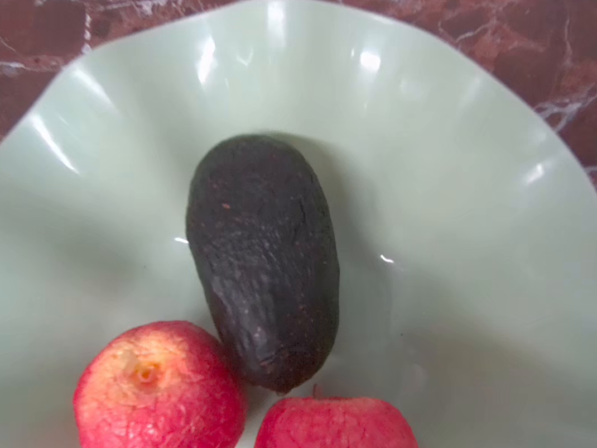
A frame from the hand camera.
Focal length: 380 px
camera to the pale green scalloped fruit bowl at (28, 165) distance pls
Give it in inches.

5.7in

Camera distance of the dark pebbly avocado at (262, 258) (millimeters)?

125mm

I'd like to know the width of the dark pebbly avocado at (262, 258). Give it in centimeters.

4.9cm

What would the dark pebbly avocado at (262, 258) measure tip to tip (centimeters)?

8.7cm

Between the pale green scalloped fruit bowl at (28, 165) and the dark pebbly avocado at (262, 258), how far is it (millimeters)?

100mm

